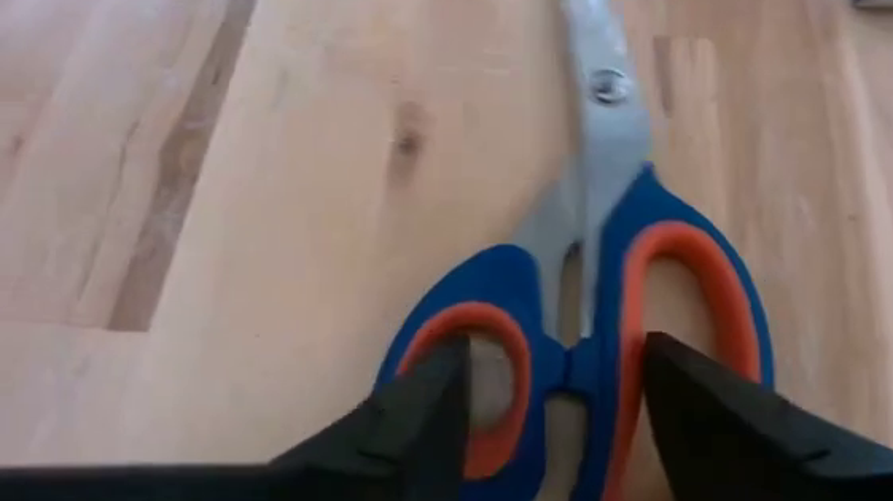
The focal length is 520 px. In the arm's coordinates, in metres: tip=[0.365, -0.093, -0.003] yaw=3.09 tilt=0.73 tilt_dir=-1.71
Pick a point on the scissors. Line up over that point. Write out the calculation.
Scissors: at (597, 248)
Spot straight below the gripper: (561, 357)
Gap right in the image ≈ 0.009 m
Gap up in the image ≈ 0.024 m
Image right, in the arm's axes = (cos(yaw), sin(yaw)) = (cos(3.09), sin(3.09)) = (-0.999, 0.052)
Image up, in the arm's axes = (-sin(yaw), cos(yaw)) = (-0.052, -0.999)
Move = gap right * image right + gap up * image up = 0.009 * (-0.999, 0.052) + 0.024 * (-0.052, -0.999) = (-0.010, -0.024) m
Goal = tip + move = (0.365, -0.093) + (-0.010, -0.024) = (0.355, -0.117) m
Distance to move = sqrt((-0.010)^2 + (-0.024)^2) = 0.026 m
Already lined up (within 0.02 m)? 0.026 >= 0.02, so no
